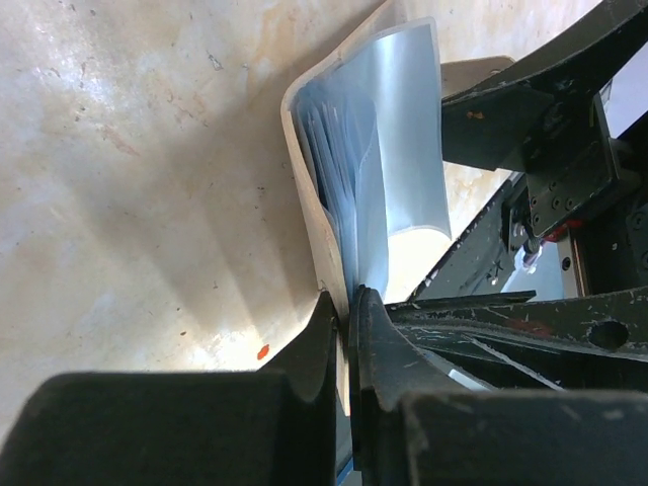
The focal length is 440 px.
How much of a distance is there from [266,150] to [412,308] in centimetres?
7.8

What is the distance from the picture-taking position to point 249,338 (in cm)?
18.2

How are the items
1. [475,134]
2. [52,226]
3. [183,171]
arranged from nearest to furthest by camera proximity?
[52,226] < [183,171] < [475,134]

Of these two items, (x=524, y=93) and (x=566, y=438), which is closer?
(x=566, y=438)

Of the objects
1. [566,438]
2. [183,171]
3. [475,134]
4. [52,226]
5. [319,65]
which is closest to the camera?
[566,438]

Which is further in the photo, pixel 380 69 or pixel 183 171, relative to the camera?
pixel 380 69

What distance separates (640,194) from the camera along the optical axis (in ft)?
0.507

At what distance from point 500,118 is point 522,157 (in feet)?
0.098

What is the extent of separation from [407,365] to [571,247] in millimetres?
128

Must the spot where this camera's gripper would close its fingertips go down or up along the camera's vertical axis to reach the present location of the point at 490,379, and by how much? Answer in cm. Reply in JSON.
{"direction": "down", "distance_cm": 3.1}

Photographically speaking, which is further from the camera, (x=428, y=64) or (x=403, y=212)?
(x=403, y=212)

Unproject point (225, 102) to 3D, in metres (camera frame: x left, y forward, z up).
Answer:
(0.032, 0.144, 0.046)

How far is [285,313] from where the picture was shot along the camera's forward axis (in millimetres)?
196

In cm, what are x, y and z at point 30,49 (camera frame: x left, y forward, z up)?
(6.6, 10.3, 4.4)

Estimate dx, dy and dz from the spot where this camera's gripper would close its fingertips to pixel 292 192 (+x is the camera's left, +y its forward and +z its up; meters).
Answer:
(0.023, 0.030, 0.040)

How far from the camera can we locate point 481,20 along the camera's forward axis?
0.866 ft

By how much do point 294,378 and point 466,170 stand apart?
26.2cm

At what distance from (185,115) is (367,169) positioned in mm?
68

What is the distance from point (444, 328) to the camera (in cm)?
14.0

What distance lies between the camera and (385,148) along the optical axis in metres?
0.191

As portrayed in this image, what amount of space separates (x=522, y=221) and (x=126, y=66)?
0.373 m

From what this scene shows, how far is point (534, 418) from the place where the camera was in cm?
3.1

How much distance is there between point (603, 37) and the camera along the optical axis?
148 mm

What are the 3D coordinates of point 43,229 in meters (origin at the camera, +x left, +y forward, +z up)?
(0.071, 0.115, 0.003)

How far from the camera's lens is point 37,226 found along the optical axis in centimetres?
11.4

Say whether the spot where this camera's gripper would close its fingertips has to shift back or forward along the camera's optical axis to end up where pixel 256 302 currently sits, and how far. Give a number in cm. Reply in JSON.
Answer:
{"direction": "forward", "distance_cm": 3.1}

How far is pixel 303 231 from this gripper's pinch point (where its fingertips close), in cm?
5.1
